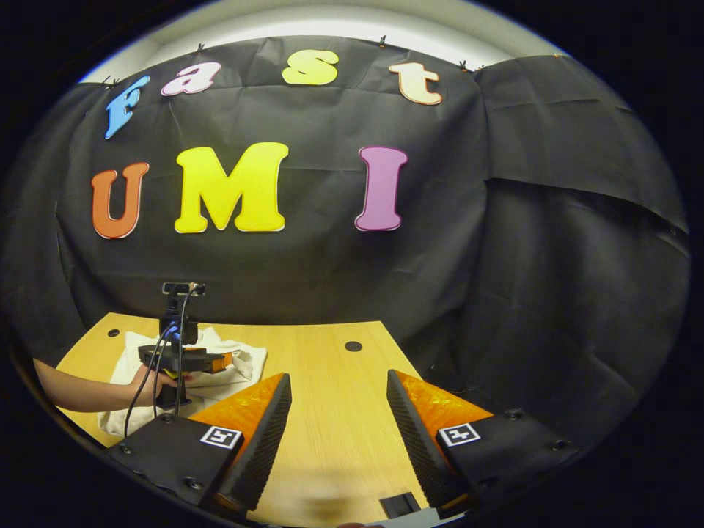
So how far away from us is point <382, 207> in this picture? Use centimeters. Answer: 72.2 centimeters
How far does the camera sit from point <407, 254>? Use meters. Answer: 0.795 meters
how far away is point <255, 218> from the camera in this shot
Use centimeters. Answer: 64.6 centimeters
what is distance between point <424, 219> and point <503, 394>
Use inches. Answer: 30.7 inches
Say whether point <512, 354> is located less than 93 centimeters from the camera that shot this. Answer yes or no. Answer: Yes
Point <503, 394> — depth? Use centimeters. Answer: 58.1 centimeters
